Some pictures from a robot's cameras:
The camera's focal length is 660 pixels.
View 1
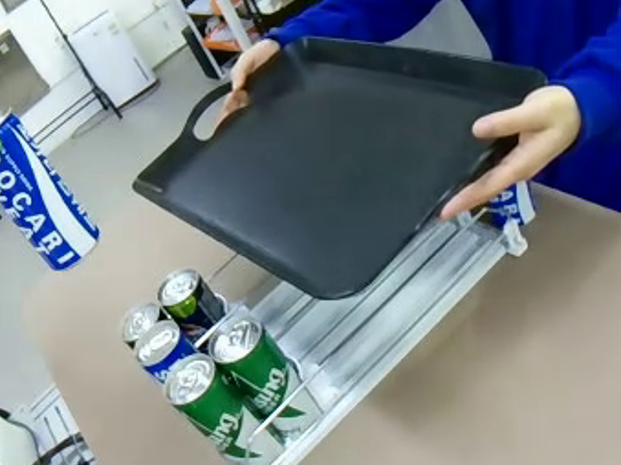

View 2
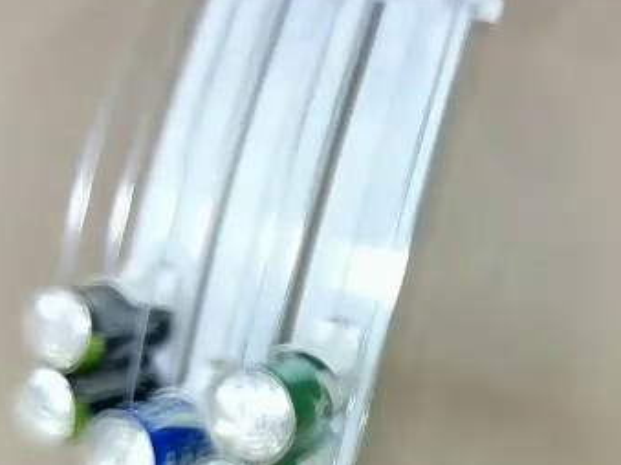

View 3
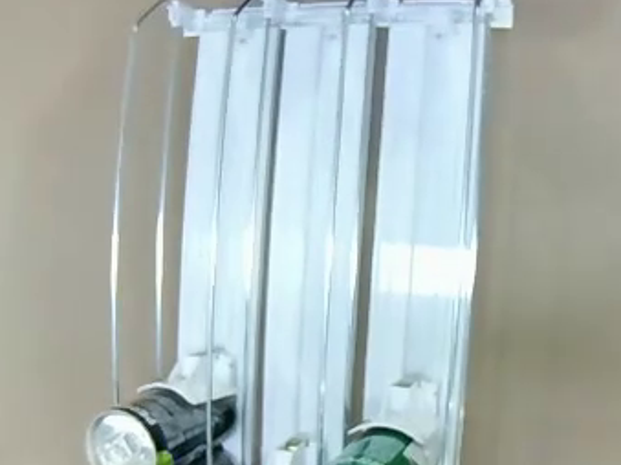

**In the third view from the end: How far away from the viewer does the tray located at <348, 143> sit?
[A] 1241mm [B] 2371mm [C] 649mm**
[C] 649mm

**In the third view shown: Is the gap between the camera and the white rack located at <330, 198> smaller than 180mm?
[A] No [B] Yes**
[A] No

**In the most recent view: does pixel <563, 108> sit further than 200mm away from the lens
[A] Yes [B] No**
[A] Yes

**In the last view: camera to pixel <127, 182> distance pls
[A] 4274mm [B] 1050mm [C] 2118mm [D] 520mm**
[D] 520mm

